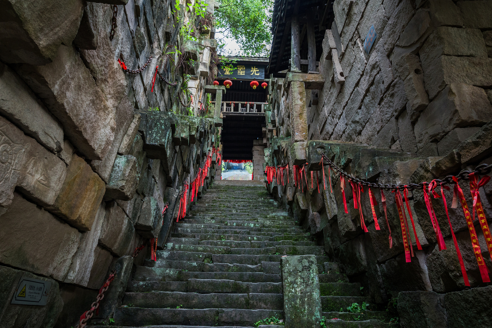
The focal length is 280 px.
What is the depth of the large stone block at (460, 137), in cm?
252.5
